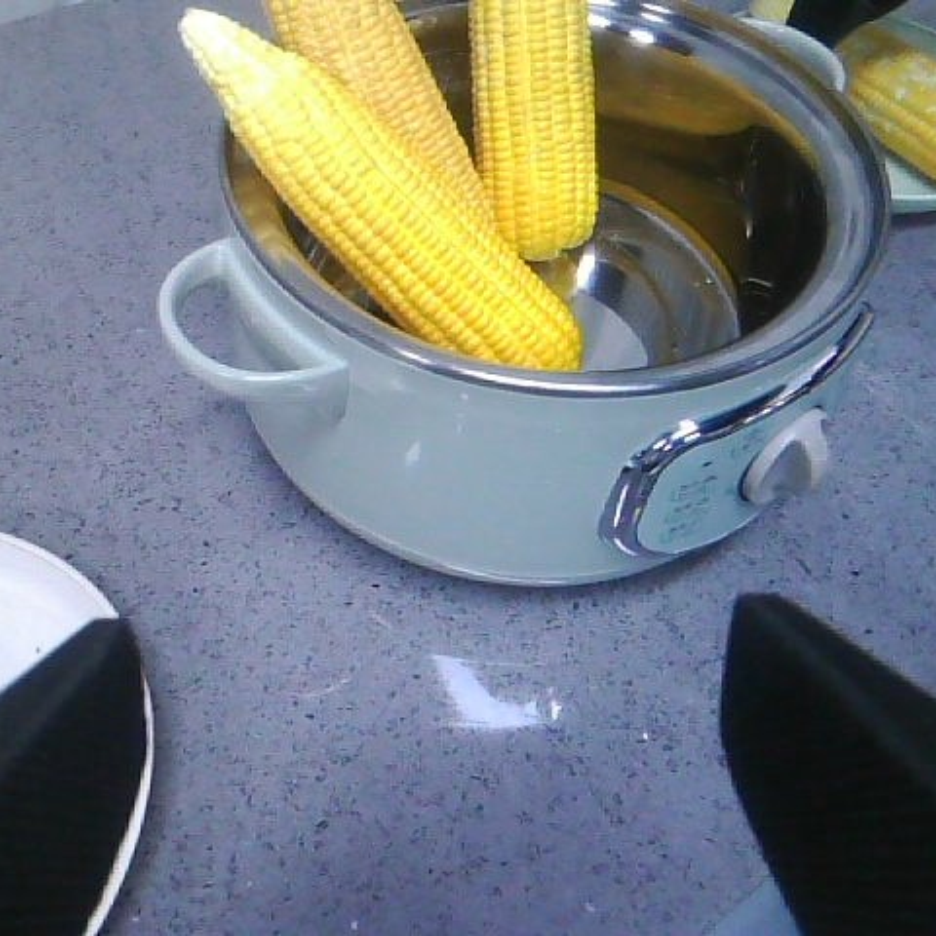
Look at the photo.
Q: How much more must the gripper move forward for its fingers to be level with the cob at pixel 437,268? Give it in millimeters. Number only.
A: 236
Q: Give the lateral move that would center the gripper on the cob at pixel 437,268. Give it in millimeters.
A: right 5
